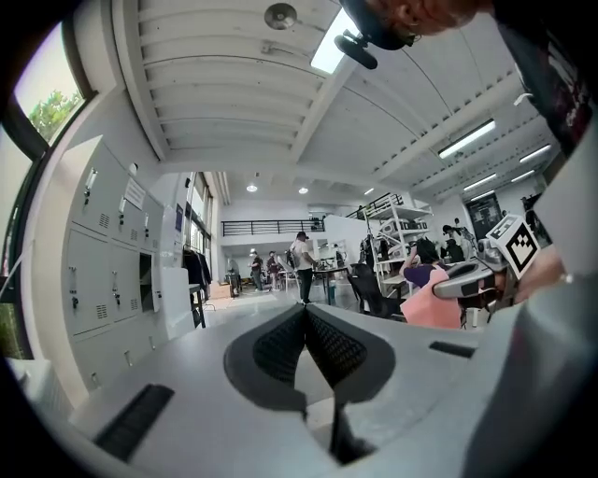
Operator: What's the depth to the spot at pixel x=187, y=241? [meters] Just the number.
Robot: 2.97
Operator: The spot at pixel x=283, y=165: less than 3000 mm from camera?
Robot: yep
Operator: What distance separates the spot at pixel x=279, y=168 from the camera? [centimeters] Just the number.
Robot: 194
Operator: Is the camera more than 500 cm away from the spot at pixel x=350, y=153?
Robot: nope
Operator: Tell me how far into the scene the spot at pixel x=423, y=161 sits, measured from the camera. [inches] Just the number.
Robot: 92
